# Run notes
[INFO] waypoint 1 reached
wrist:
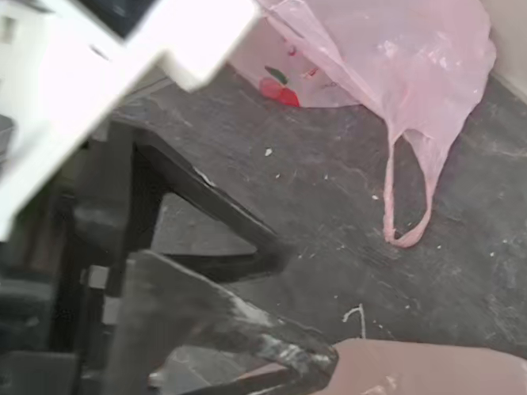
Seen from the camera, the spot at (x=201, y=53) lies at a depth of 14 centimetres.
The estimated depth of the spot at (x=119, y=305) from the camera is 15 centimetres.
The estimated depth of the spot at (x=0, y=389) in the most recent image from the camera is 14 centimetres.
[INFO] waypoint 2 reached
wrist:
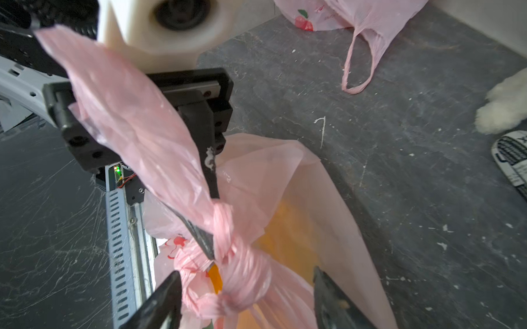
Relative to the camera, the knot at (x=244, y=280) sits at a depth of 10 centimetres.
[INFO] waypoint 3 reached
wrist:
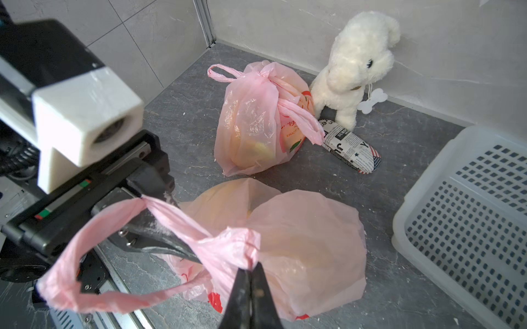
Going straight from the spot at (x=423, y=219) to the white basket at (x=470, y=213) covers 8 centimetres.
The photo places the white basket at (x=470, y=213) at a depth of 35 centimetres.
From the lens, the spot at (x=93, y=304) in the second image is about 29 centimetres away.
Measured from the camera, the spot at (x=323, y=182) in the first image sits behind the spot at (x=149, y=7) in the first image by 45 centimetres.
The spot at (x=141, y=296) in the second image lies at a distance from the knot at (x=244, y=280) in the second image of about 30 centimetres.
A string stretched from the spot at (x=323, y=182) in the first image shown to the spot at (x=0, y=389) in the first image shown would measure 47 centimetres.
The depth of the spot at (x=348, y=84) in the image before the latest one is 42 centimetres.
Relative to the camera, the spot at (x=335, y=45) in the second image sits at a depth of 48 centimetres.
